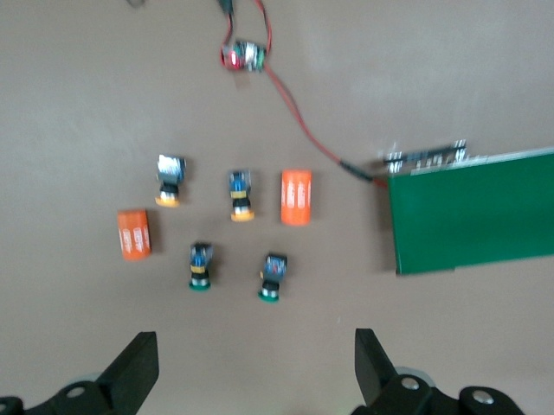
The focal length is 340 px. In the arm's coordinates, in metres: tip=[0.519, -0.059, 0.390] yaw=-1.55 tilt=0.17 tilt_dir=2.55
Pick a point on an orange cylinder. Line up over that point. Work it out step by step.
Orange cylinder: pixel (295, 181)
Spot straight below the gripper: (295, 199)
Gap right in the image ≈ 0.001 m
Gap up in the image ≈ 0.027 m
Image right, in the arm's axes = (cos(yaw), sin(yaw)) = (cos(-1.55), sin(-1.55)) = (0.021, -1.000)
Image up, in the arm's axes = (-sin(yaw), cos(yaw)) = (1.000, 0.021)
Move = gap right · image right + gap up · image up = 0.001 · (0.021, -1.000) + 0.027 · (1.000, 0.021) = (0.027, 0.000) m
Target = tip + move = (0.519, -0.059) + (0.027, 0.000) = (0.546, -0.059) m
Length of the move = √(0.027² + 0.000²) = 0.027 m
Lined up already (within 0.02 m)? 0.027 ≥ 0.02, so no
